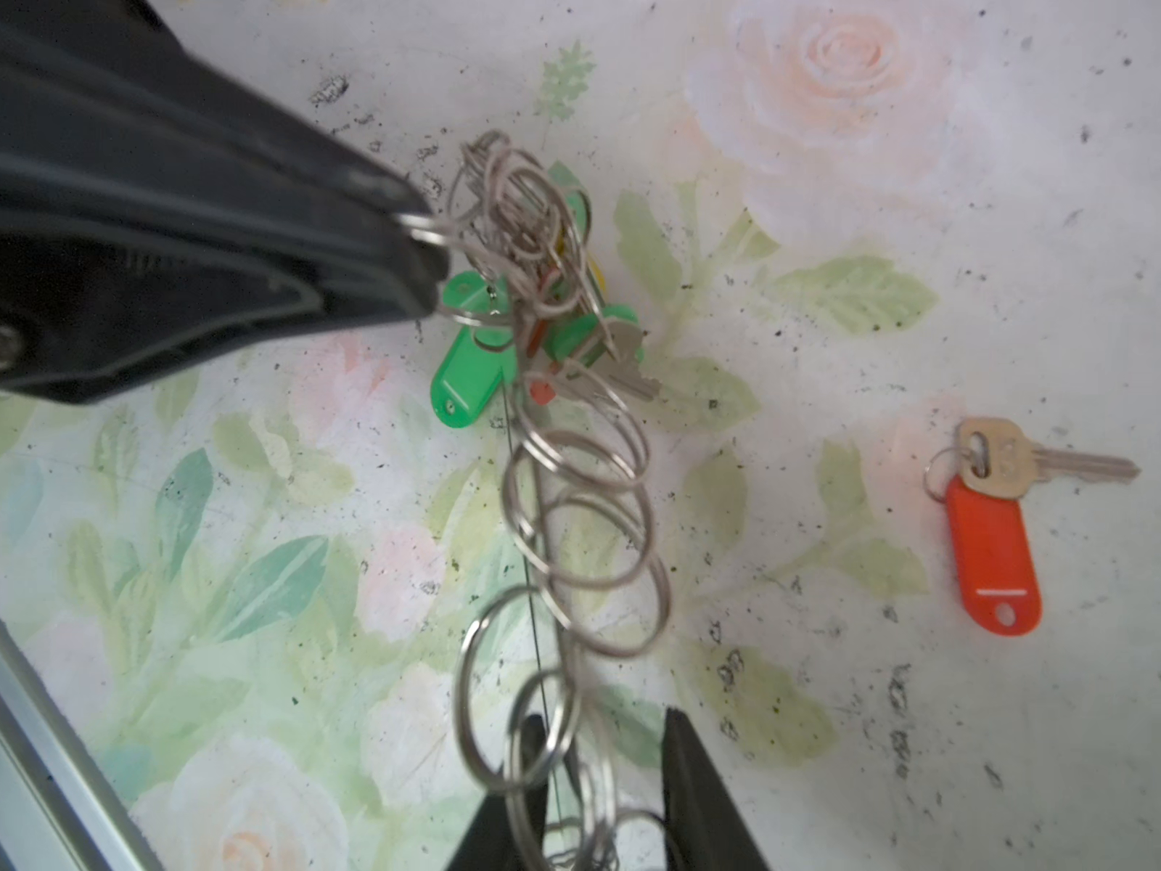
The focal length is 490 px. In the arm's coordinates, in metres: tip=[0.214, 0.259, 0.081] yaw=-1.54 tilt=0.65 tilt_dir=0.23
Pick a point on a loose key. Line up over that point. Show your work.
Loose key: at (1006, 463)
Where the gripper would land: (630, 657)
Gap right in the image ≈ 0.123 m
Gap up in the image ≈ 0.058 m
Image right, in the arm's axes = (cos(yaw), sin(yaw)) = (cos(-1.54), sin(-1.54)) = (0.031, -1.000)
Image up, in the arm's axes = (-sin(yaw), cos(yaw)) = (1.000, 0.031)
Move = gap right × image right + gap up × image up = 0.123 × (0.031, -1.000) + 0.058 × (1.000, 0.031) = (0.062, -0.121) m
Goal = tip + move = (0.214, 0.259) + (0.062, -0.121) = (0.276, 0.138) m
Length of the move = √(0.062² + (-0.121)²) = 0.136 m
Lined up already (within 0.02 m)? 0.136 ≥ 0.02, so no
